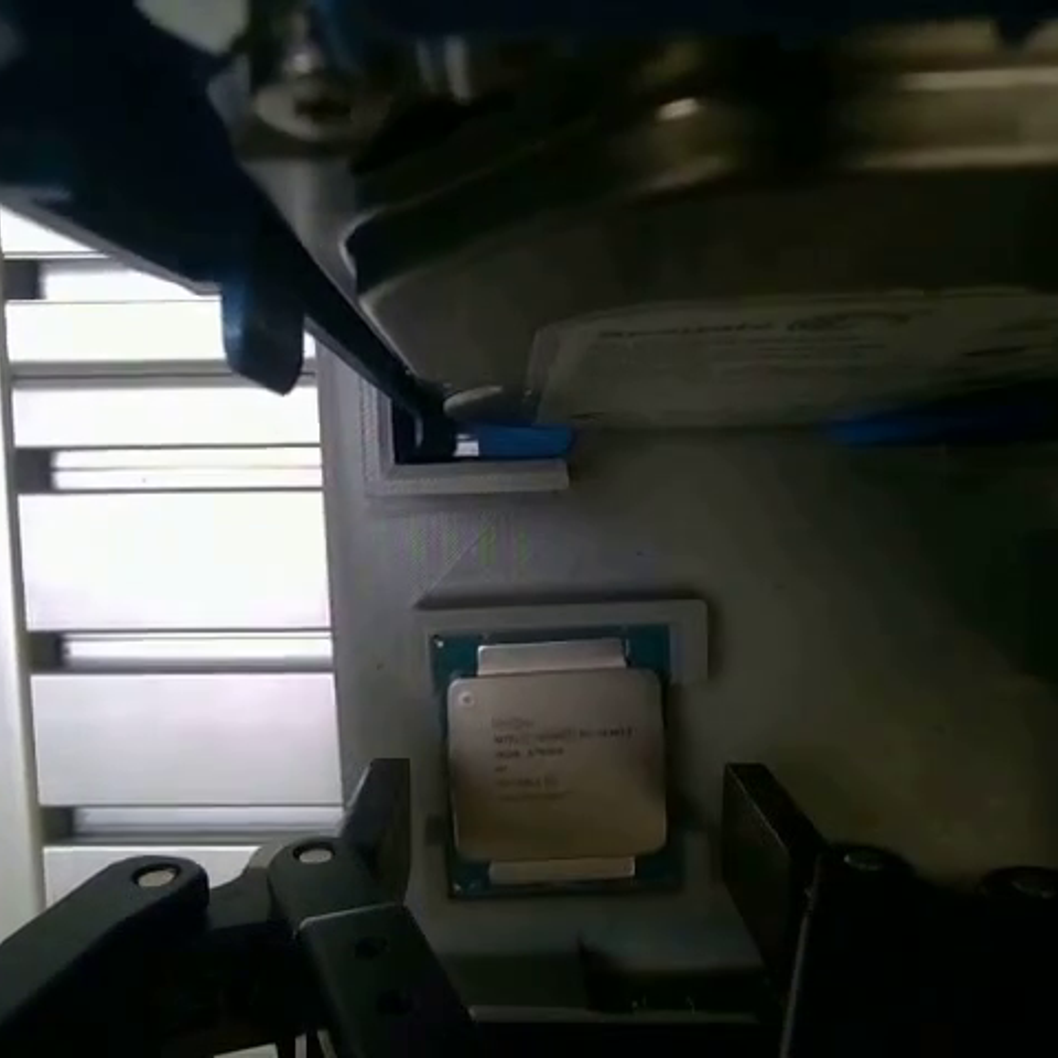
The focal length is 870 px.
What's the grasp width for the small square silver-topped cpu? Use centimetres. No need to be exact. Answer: 4 cm
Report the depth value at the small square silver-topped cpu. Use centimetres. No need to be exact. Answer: 17 cm
